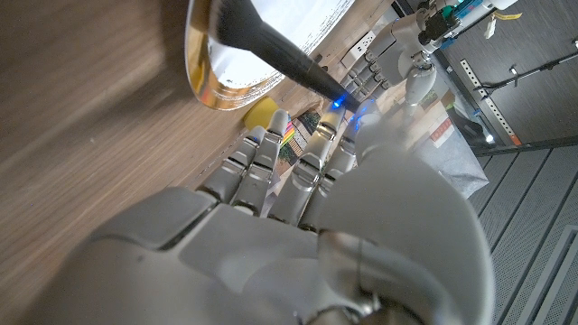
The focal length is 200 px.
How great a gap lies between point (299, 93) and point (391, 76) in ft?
1.015

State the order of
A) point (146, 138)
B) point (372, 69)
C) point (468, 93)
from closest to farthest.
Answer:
point (146, 138) < point (372, 69) < point (468, 93)

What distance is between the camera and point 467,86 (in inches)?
69.82

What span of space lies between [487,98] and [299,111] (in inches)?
76.37

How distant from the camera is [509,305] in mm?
1150

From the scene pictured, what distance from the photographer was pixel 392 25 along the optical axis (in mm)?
331

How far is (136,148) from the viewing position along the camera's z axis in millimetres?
175

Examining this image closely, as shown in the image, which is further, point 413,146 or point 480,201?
point 480,201

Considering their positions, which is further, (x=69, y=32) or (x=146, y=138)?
(x=146, y=138)

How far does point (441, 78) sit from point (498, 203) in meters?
1.100

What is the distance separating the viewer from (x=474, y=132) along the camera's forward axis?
1966 mm

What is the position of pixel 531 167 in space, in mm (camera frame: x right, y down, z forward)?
(1957, -16, 1643)

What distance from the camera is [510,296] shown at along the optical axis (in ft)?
3.856

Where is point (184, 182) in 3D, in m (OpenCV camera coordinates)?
(-0.216, 0.024, 0.401)

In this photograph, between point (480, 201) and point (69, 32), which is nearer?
point (69, 32)

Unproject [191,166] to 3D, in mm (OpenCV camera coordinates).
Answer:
(-174, -5, 344)

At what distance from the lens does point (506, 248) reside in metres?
1.358

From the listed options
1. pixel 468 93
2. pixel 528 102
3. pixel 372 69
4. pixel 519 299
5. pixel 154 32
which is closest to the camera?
pixel 154 32

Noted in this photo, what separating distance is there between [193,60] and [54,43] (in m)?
0.057

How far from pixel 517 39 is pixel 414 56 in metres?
1.846

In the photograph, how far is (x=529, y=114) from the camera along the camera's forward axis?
1597 millimetres

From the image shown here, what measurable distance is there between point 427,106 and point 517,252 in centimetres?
119.7

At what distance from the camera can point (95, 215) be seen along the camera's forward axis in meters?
0.210
